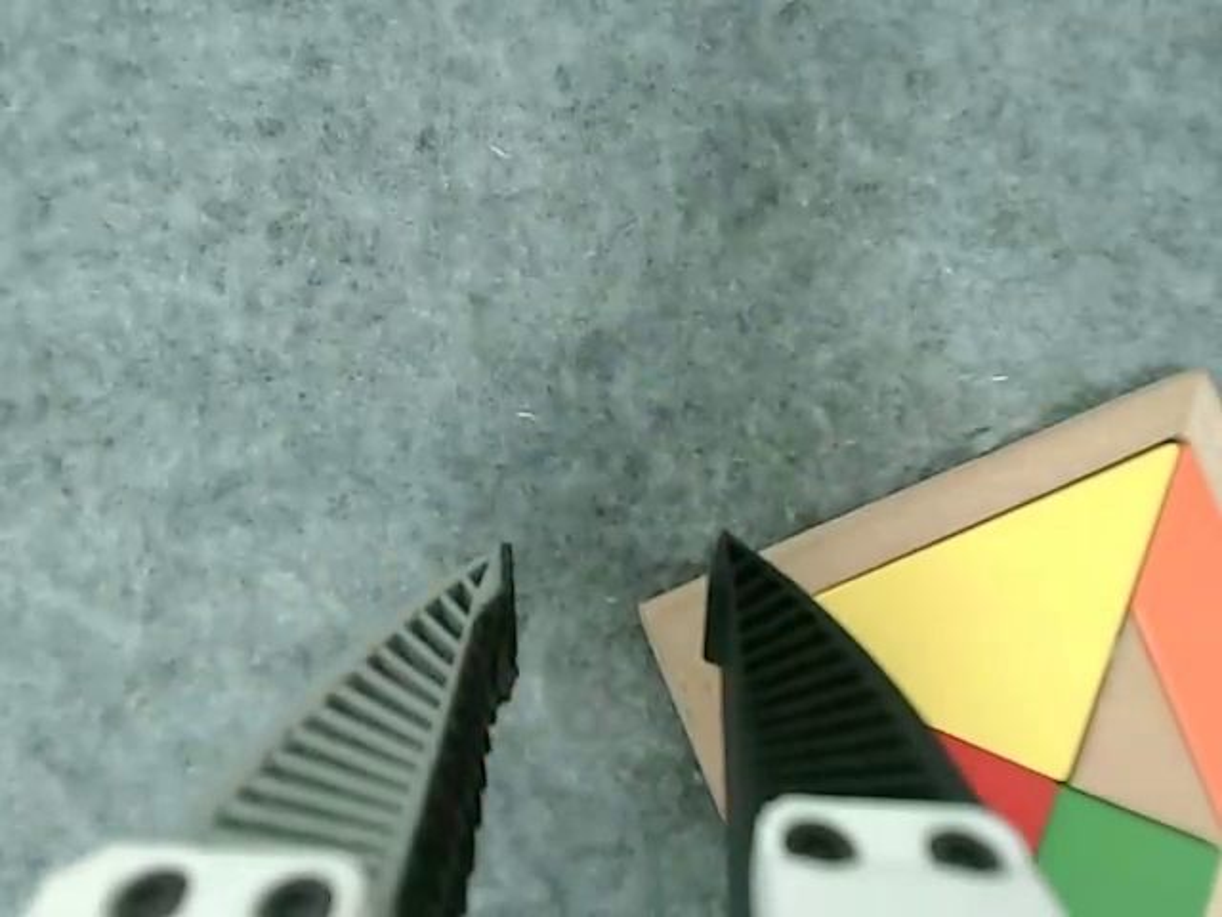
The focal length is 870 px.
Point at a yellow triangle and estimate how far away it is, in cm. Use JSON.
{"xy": [990, 625], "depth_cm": 14.8}
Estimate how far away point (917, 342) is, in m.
0.16
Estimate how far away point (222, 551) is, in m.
0.14
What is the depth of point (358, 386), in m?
0.14
